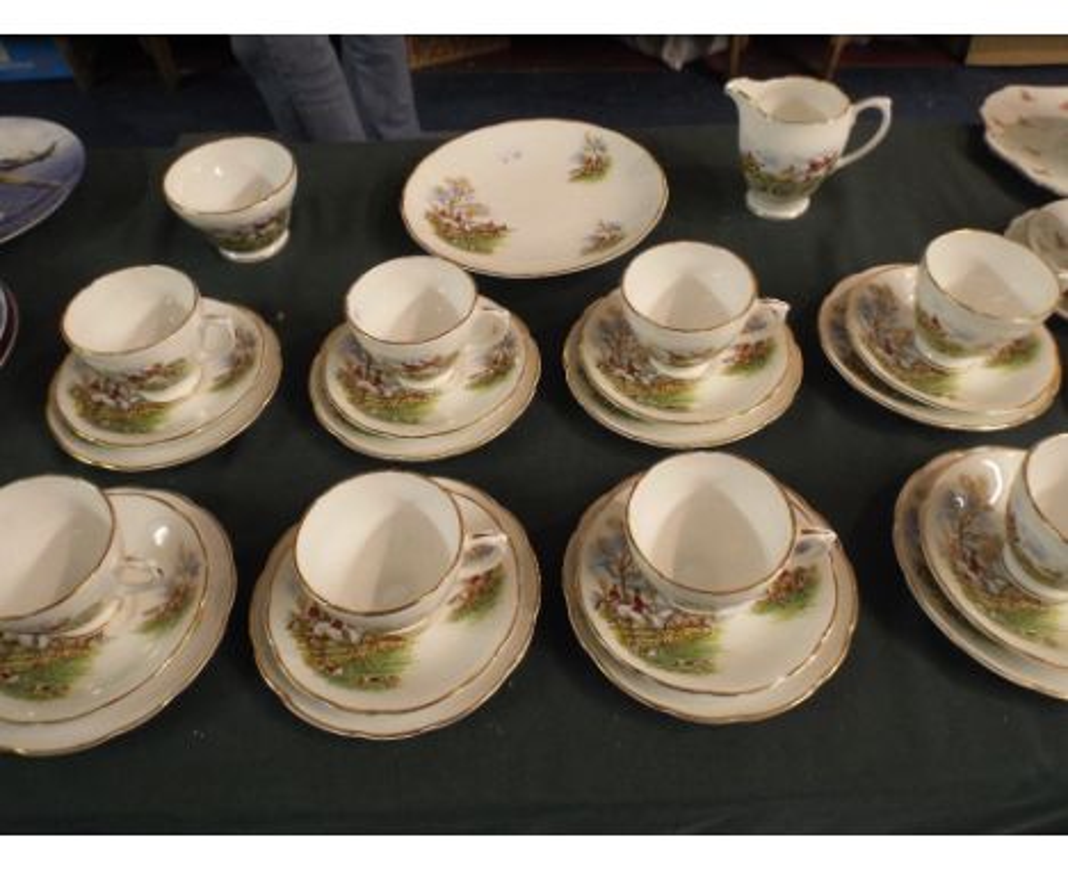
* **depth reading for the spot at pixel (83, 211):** 852 mm
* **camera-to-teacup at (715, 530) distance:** 639 mm
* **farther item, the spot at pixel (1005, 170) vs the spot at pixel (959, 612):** The spot at pixel (1005, 170)
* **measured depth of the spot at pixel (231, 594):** 627 mm
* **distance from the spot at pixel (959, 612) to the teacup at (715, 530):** 125 mm
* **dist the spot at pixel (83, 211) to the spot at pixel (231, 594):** 359 mm
